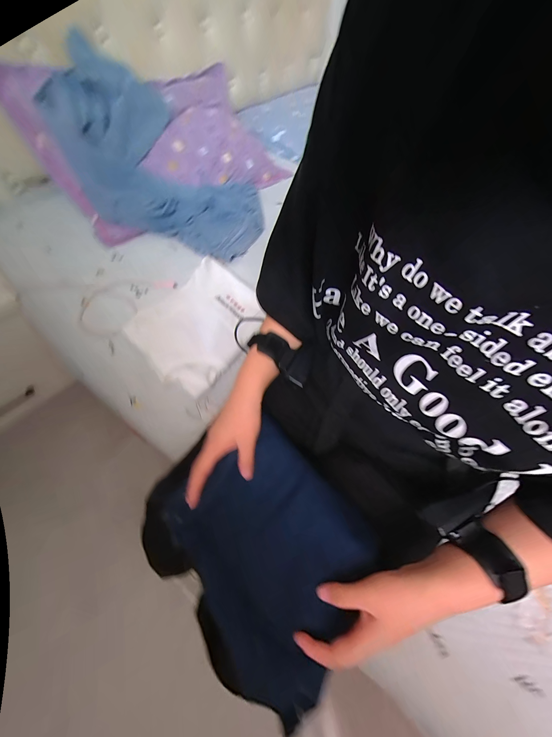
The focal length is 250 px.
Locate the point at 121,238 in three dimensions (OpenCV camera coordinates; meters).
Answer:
(-0.432, -0.364, 0.700)

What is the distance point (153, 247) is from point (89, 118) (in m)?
0.279

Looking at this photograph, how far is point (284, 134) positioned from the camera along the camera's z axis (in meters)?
0.948

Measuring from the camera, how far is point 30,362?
743 millimetres

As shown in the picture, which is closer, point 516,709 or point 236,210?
point 516,709

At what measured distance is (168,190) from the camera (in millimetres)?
691

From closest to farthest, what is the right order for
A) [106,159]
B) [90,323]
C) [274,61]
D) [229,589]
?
1. [229,589]
2. [90,323]
3. [106,159]
4. [274,61]

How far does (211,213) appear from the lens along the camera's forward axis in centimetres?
74.7

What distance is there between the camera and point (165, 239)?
719 millimetres

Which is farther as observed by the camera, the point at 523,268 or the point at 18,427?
the point at 18,427

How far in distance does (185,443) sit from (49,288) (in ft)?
1.658

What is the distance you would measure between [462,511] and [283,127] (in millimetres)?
1285

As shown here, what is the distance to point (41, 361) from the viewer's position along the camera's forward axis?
76.7 centimetres

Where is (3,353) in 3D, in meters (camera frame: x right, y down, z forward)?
(-0.739, -0.040, 0.679)

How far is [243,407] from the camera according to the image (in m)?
0.345

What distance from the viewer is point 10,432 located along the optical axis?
0.766 metres

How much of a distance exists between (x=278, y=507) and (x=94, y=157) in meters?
0.895

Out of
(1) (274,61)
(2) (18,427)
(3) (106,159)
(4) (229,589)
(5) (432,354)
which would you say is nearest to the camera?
(5) (432,354)

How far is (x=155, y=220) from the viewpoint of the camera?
704mm

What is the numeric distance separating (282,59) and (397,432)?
1.334 m

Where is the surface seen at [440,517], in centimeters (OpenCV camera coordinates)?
(18.9, 17.1, 28.8)

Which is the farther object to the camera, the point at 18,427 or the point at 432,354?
the point at 18,427

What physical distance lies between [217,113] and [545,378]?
107.4 centimetres
